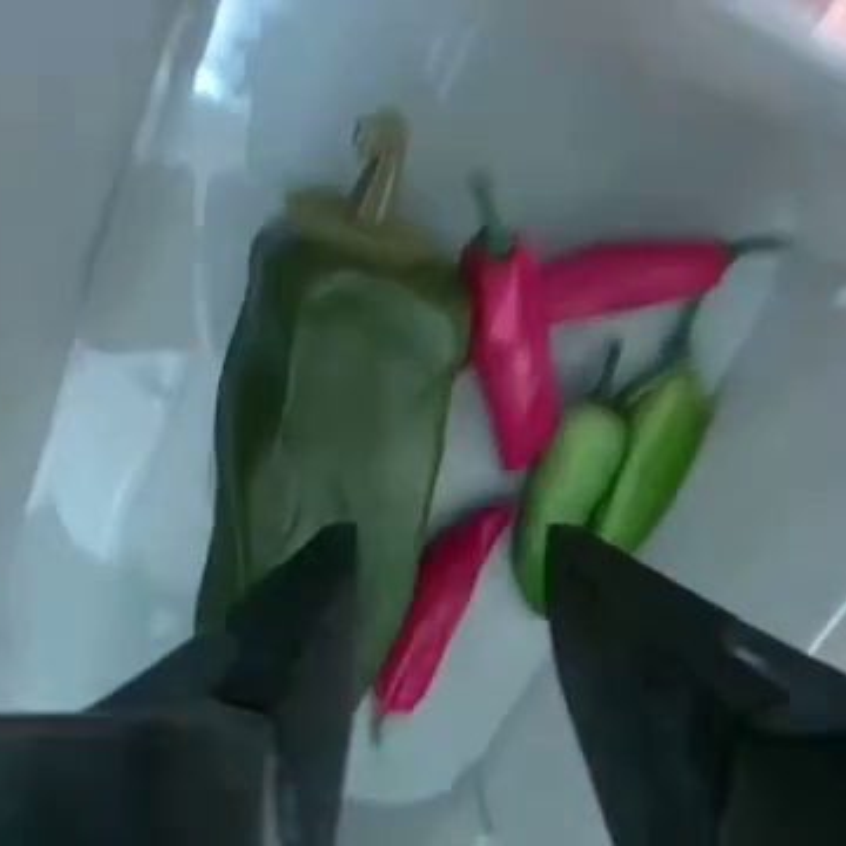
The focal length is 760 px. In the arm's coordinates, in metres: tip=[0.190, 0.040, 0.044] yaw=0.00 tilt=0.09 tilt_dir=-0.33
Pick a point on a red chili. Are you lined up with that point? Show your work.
Red chili: pixel (508, 356)
Spot straight below the gripper: (431, 489)
Gap right in the image ≈ 0.014 m
Gap up in the image ≈ 0.021 m
Image right, in the arm's axes = (cos(yaw), sin(yaw)) = (cos(0.00), sin(0.00)) = (1.000, 0.000)
Image up, in the arm's axes = (-sin(yaw), cos(yaw)) = (0.000, 1.000)
Move = gap right × image right + gap up × image up = 0.014 × (1.000, 0.000) + 0.021 × (0.000, 1.000) = (0.014, 0.021) m
Goal = tip + move = (0.190, 0.040) + (0.014, 0.021) = (0.204, 0.061) m
Length of the move = √(0.014² + 0.021²) = 0.025 m
Lined up (within 0.02 m)? 0.025 ≥ 0.02, so no
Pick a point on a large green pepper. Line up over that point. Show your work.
Large green pepper: pixel (346, 344)
Spot straight below the gripper: (431, 489)
Gap right in the image ≈ -0.014 m
Gap up in the image ≈ 0.027 m
Image right, in the arm's axes = (cos(yaw), sin(yaw)) = (cos(0.00), sin(0.00)) = (1.000, 0.000)
Image up, in the arm's axes = (-sin(yaw), cos(yaw)) = (0.000, 1.000)
Move = gap right × image right + gap up × image up = -0.014 × (1.000, 0.000) + 0.027 × (0.000, 1.000) = (-0.014, 0.027) m
Goal = tip + move = (0.190, 0.040) + (-0.014, 0.027) = (0.176, 0.067) m
Length of the move = √((-0.014)² + 0.027²) = 0.030 m
Lined up already (within 0.02 m)? 0.030 ≥ 0.02, so no
